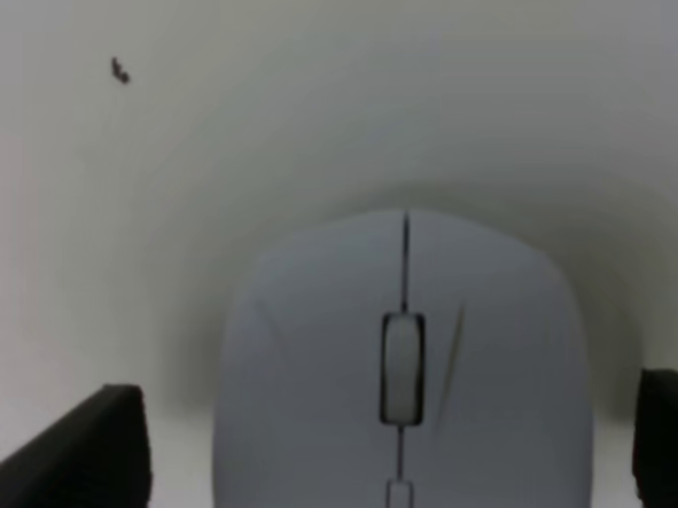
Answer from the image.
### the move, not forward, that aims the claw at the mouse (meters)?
You'd go 0.003 m to the right and 0.014 m up.

